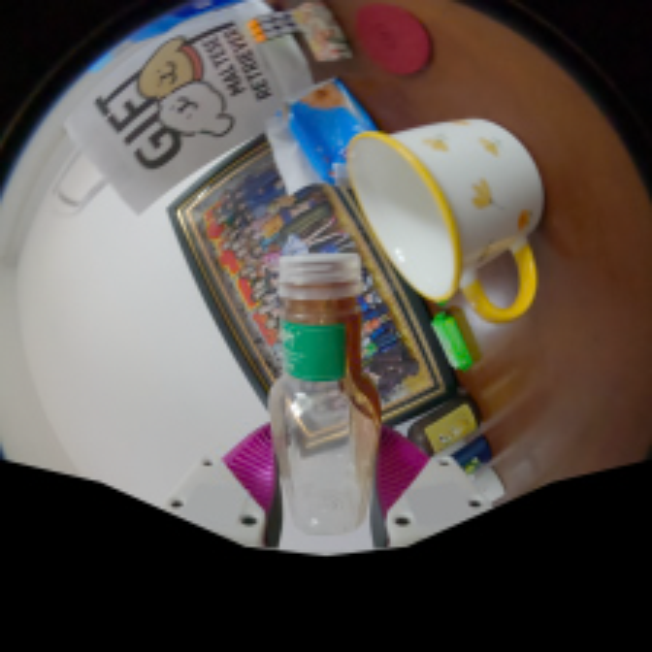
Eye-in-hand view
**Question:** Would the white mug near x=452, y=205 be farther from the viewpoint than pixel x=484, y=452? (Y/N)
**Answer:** N.

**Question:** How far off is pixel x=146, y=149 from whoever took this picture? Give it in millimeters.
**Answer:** Maybe 219 mm.

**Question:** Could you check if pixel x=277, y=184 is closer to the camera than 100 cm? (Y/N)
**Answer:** Y.

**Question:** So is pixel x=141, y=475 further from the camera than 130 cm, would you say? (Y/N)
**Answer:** N.

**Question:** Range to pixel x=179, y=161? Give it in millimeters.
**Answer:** Somewhere near 268 mm.

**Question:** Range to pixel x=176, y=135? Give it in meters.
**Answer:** About 0.228 m from the camera.

